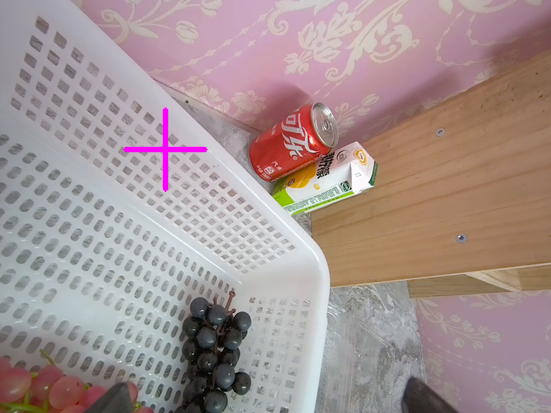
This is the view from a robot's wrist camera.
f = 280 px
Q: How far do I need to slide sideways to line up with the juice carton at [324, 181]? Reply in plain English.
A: 0.072 m right to line up with the juice carton at [324, 181].
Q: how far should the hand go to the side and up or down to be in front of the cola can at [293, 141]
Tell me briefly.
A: 0.031 m right and 0.033 m up, roughly.
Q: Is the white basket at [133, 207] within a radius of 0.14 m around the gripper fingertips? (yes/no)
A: no
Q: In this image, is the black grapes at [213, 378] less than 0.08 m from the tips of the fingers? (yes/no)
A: no
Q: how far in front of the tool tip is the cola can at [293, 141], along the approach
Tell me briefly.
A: The cola can at [293, 141]: 0.288 m.
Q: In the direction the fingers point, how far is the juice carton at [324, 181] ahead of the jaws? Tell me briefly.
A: Roughly 0.283 m.
